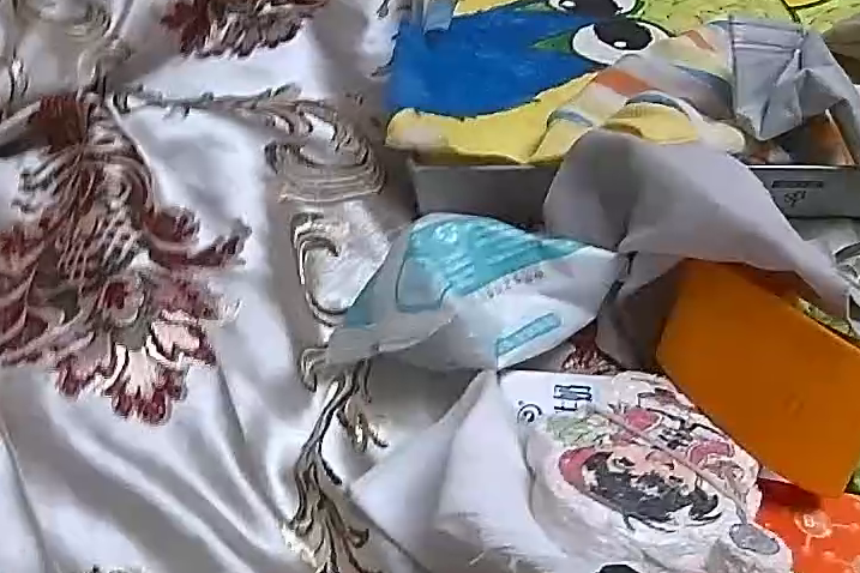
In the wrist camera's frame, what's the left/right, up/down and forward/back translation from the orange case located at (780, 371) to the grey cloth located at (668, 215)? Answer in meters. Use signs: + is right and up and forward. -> (-0.020, 0.046, 0.032)
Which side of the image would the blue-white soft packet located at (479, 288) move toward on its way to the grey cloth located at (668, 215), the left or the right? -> right
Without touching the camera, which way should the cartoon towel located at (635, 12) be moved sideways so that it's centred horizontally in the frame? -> left
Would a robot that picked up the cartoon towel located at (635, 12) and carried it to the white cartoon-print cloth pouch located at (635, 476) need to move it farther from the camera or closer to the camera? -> closer
